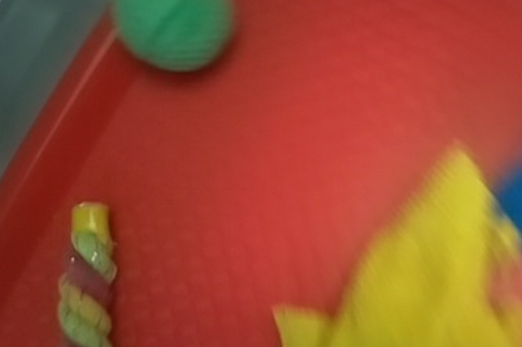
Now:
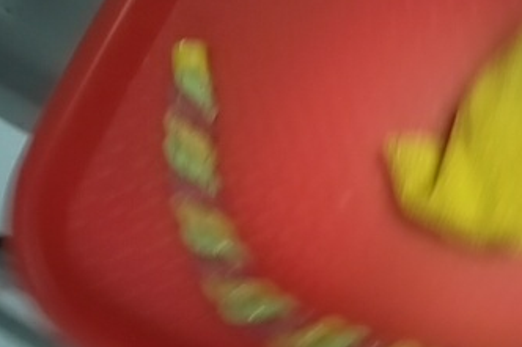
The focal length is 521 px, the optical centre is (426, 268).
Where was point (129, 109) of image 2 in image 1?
[36, 267]
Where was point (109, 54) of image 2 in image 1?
[14, 216]
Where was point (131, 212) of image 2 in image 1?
out of view
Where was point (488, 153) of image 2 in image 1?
[367, 335]
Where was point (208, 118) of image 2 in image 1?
[105, 280]
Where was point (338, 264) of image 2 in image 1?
out of view
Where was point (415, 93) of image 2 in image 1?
[318, 253]
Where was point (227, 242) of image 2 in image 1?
out of view
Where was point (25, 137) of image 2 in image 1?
out of view
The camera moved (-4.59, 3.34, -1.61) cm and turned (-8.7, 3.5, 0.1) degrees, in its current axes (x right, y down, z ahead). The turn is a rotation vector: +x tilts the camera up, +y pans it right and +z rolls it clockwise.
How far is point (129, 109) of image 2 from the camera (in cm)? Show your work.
Same point in image 1: (36, 267)
Lens distortion: too large to triangulate
Estimated depth ≈ 19.3 cm
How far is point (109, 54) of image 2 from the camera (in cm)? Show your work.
Same point in image 1: (14, 216)
Lens distortion: too large to triangulate
Estimated depth ≈ 18.1 cm
